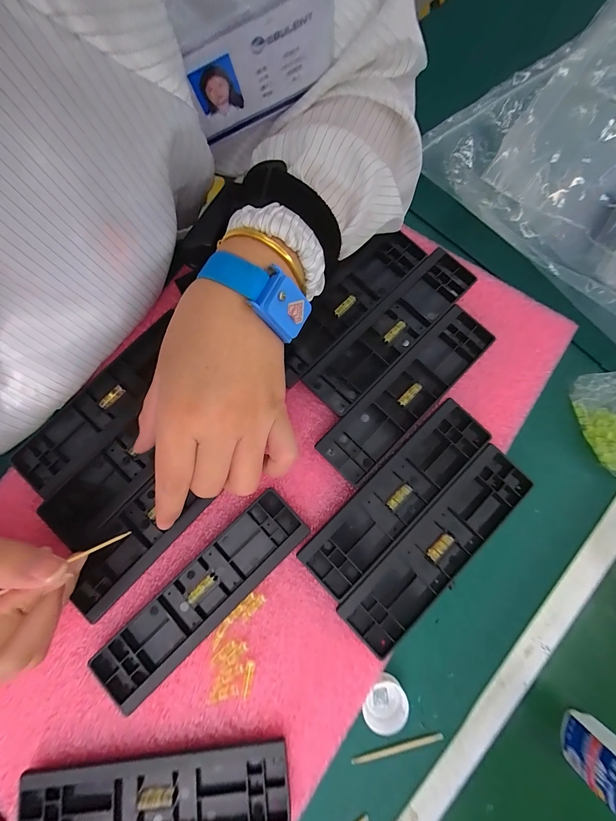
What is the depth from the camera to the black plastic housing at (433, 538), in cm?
22.4
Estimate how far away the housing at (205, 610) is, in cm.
21.9
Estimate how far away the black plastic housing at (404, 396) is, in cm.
24.6
